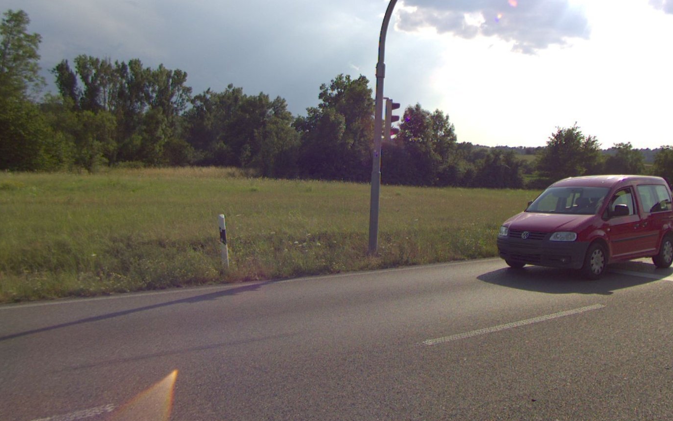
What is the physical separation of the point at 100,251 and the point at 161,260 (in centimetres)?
120

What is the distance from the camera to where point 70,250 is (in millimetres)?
8141

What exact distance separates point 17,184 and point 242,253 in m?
10.3

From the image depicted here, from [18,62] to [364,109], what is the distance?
3502 cm

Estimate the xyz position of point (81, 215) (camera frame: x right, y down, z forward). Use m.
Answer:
(-5.30, 0.09, 10.14)

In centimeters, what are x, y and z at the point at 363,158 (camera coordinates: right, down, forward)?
(299, -560, 5414)

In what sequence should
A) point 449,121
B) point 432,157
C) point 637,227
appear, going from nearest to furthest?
1. point 637,227
2. point 432,157
3. point 449,121

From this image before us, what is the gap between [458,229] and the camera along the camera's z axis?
1267 centimetres

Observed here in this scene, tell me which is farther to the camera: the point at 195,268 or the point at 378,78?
the point at 378,78

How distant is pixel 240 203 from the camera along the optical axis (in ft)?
47.4

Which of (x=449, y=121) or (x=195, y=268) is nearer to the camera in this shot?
(x=195, y=268)

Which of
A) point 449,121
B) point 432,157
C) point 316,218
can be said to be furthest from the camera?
point 449,121

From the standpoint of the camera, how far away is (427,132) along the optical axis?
58070 millimetres

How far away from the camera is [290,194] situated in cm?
1827

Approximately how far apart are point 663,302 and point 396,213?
28.7ft

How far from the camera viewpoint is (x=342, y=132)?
2423 inches

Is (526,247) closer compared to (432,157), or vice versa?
(526,247)

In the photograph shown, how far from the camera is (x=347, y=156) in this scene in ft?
176

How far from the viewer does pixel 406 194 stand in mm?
21443

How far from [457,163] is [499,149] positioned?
736 centimetres

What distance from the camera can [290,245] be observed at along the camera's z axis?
9.85m

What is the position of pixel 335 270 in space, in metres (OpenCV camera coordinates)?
(-0.01, 1.05, 8.93)

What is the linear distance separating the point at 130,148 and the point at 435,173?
47.8 m
